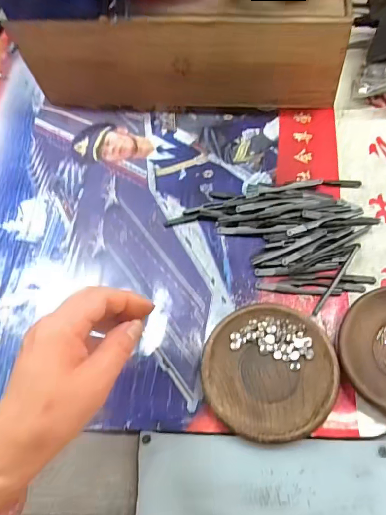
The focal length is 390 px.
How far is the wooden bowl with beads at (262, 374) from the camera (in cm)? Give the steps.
Edges: (269, 303), (269, 444)
Actual size ≈ 11.9 cm
Size in pixels = 444 - 303 = 141 px
Distance = focal length * actual size / size in pixels = 390 * 11.9 / 141 = 32.9 cm
